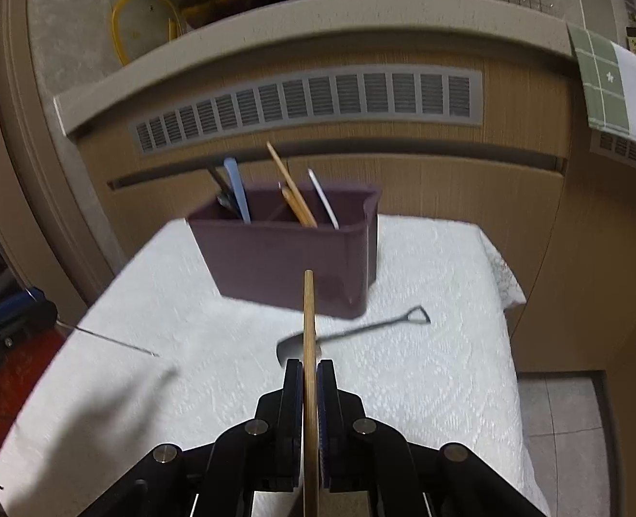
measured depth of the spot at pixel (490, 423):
0.18 m
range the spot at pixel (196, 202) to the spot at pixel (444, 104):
0.46 m
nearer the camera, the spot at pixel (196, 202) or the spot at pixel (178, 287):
The spot at pixel (178, 287)
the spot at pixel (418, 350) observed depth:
0.25 m
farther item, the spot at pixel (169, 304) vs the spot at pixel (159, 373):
The spot at pixel (169, 304)
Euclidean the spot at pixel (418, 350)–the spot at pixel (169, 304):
0.30 m
